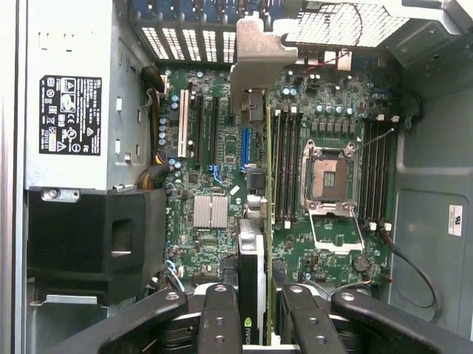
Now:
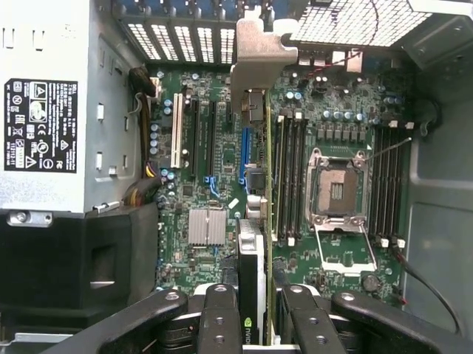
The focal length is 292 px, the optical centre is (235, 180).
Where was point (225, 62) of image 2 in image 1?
[227, 61]
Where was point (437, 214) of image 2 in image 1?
[419, 199]
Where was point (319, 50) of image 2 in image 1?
[313, 50]
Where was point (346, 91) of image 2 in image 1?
[337, 88]
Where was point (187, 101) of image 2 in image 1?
[192, 97]
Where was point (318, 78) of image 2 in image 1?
[311, 76]
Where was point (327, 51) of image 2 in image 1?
[320, 51]
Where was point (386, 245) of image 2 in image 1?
[374, 228]
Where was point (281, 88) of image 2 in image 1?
[278, 85]
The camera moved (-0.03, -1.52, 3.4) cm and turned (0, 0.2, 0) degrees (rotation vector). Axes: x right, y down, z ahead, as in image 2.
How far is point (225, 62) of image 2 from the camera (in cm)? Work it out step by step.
Match in image 1: (227, 61)
Lens distortion: small
Without the rotation = (227, 61) rotated by (0, -0.2, 0) degrees = (226, 61)
Parallax in x = 226 - 225 = 1 px, too small to triangulate
Depth by eye ≈ 33.2 cm
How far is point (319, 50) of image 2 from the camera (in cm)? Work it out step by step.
Match in image 1: (313, 50)
Lens distortion: small
Without the rotation = (313, 50) rotated by (0, -0.2, 0) degrees = (312, 50)
Parallax in x = 312 - 319 = -7 px, too small to triangulate
Depth by eye ≈ 33.1 cm
